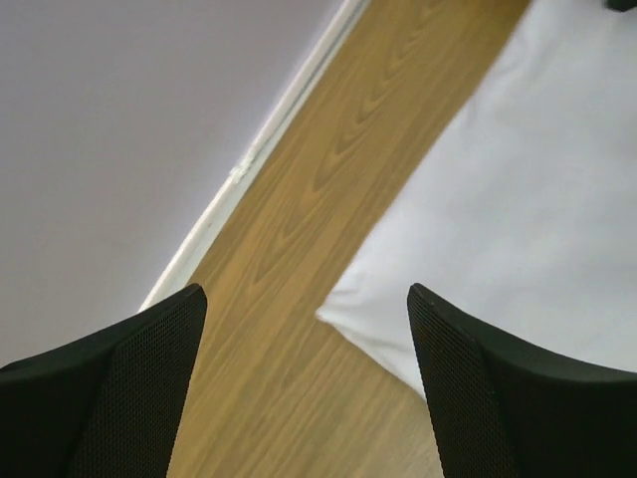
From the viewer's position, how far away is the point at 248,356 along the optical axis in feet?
1.024

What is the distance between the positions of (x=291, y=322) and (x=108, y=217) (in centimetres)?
17.0

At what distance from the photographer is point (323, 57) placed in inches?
13.85

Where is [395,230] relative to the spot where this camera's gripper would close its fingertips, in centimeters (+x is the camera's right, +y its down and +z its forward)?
(5.6, -2.8, 11.1)

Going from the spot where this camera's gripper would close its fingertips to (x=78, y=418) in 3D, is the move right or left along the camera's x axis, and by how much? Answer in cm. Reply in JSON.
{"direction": "left", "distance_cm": 3.9}

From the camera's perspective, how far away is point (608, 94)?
20.9 cm

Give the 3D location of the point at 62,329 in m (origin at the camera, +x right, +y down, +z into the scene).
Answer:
(-0.227, 0.075, 0.338)

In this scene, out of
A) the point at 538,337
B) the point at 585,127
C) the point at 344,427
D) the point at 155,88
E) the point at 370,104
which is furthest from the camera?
the point at 370,104

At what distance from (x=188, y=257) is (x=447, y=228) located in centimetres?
24.5

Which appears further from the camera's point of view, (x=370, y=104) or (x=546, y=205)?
(x=370, y=104)

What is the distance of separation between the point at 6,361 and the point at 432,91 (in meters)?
0.403

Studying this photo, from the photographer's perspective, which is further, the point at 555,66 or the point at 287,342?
the point at 287,342

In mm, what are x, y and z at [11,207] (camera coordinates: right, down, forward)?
(-208, -24, 259)

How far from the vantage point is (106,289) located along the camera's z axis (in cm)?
34.8

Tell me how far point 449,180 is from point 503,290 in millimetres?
80

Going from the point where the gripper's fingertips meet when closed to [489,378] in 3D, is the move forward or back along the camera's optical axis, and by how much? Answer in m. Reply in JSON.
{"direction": "back", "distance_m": 0.070}

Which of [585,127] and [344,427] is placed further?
[344,427]

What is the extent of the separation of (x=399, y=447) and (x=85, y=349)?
21.4cm

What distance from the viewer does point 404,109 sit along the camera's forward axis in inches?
11.79

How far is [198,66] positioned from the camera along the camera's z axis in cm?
30.0

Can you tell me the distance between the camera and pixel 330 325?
285 mm

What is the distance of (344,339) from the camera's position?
277 mm

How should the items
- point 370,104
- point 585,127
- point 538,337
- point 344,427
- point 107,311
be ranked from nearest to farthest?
point 538,337
point 585,127
point 344,427
point 370,104
point 107,311

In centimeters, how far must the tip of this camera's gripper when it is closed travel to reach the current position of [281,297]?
16.5

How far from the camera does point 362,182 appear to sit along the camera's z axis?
0.301m

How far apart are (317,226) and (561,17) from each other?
20.4 cm

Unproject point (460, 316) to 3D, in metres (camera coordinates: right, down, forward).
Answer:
(0.039, 0.020, 0.108)
